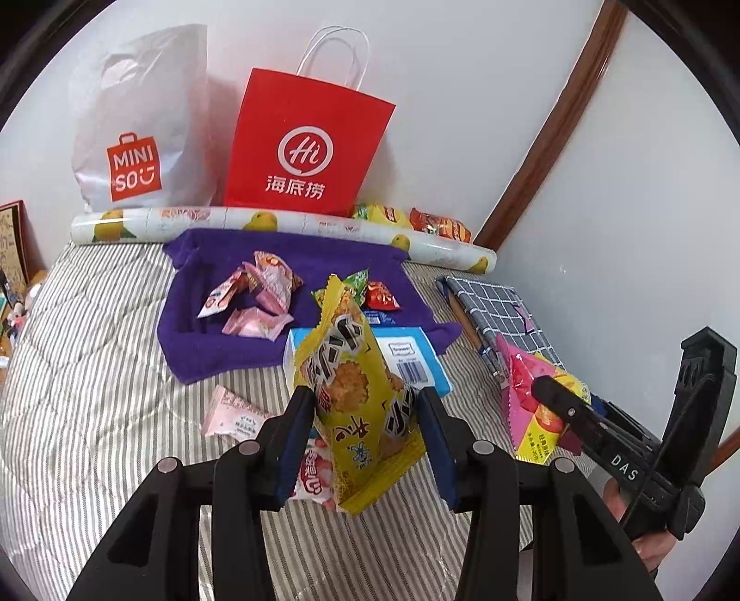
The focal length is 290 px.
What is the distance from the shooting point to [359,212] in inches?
20.62

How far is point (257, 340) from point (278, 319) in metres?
0.04

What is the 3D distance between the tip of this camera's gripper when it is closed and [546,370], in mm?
146

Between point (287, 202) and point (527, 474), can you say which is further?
point (287, 202)

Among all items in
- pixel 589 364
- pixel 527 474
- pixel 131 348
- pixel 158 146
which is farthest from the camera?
pixel 589 364

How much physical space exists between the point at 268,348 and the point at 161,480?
0.22 metres

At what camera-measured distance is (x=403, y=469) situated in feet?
0.35

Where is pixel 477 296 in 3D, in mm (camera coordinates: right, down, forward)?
(215, -48, 510)

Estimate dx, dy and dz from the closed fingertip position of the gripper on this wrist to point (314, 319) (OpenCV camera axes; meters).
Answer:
(-0.062, -0.037, 0.223)

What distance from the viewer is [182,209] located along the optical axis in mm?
326

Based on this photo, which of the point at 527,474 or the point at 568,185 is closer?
the point at 527,474

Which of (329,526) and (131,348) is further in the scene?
(131,348)

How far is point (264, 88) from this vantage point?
272mm

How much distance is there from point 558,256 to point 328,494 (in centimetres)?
72.3

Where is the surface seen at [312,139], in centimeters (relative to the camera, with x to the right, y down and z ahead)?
(-7.8, -27.3, 35.8)

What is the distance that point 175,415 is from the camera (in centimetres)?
21.0

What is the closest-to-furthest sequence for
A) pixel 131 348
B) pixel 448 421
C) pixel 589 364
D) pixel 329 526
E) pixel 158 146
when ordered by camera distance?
pixel 448 421
pixel 329 526
pixel 131 348
pixel 158 146
pixel 589 364

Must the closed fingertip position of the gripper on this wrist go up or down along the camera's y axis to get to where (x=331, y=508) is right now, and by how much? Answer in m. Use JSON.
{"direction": "down", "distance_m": 0.128}

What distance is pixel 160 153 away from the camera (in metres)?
0.26

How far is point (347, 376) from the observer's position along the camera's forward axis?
0.342 ft

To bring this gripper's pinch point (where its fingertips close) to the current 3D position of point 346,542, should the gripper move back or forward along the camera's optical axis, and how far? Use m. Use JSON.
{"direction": "forward", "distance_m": 0.060}

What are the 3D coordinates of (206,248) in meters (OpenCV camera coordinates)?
(-0.224, -0.103, 0.351)

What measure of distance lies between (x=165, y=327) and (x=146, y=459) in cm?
12.5

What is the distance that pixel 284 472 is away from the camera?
7.0cm

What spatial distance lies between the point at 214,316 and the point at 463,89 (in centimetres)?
63.4

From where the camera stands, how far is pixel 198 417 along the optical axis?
220 millimetres

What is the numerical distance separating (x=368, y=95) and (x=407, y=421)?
17.12 inches
